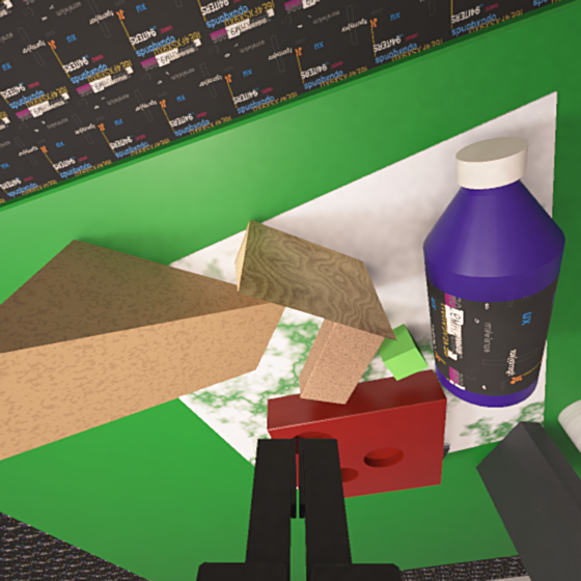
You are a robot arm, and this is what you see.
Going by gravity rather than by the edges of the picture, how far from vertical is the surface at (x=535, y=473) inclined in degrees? 0
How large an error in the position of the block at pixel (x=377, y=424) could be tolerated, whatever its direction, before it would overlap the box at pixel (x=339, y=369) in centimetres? 0.5
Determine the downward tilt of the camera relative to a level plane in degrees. 54
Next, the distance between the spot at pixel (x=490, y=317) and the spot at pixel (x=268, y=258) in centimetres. 12.8
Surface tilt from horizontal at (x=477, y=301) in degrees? 34
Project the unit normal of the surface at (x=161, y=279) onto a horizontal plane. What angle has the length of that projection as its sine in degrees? 90
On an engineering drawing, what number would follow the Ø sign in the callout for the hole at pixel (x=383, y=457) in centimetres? 4.2
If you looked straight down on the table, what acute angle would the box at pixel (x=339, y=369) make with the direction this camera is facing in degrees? 18
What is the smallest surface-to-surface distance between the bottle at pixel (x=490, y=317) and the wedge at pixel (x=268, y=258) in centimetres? 3.3
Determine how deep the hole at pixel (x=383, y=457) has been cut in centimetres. 0.9
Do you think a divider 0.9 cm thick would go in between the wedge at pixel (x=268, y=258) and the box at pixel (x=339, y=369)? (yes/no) no
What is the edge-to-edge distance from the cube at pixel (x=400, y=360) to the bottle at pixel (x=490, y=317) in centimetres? 0.5
